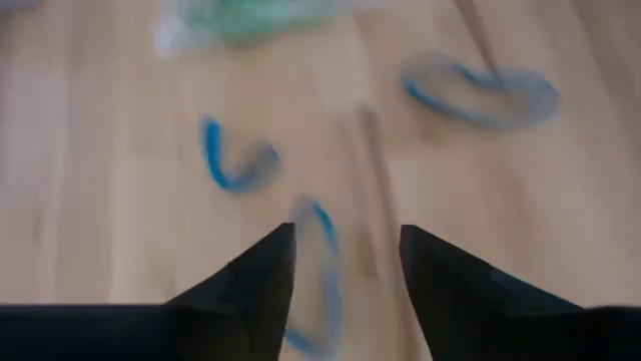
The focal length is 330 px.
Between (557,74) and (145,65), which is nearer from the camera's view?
(557,74)

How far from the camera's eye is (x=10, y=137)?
0.244 metres

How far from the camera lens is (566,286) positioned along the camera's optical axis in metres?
0.148

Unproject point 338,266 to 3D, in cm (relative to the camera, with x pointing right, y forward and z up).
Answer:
(0.8, 17.1, -4.3)

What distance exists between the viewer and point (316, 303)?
6.62 inches

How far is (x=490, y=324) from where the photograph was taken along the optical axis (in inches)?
2.39

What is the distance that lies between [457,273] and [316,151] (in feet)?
0.421

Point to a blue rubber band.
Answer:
(314, 273)

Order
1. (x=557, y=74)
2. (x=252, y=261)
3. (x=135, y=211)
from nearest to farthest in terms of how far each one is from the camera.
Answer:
1. (x=252, y=261)
2. (x=557, y=74)
3. (x=135, y=211)

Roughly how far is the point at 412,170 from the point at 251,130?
0.099 m

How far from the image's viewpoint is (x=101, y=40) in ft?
0.817

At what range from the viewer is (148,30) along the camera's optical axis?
241mm

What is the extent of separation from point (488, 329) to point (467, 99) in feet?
0.481

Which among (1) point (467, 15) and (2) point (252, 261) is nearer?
(2) point (252, 261)

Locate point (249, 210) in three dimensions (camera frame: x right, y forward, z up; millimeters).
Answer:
(-43, 189, -15)

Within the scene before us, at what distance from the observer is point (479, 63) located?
18.2 centimetres

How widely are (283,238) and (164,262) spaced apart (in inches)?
5.30

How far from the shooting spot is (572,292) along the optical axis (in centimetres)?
14.6
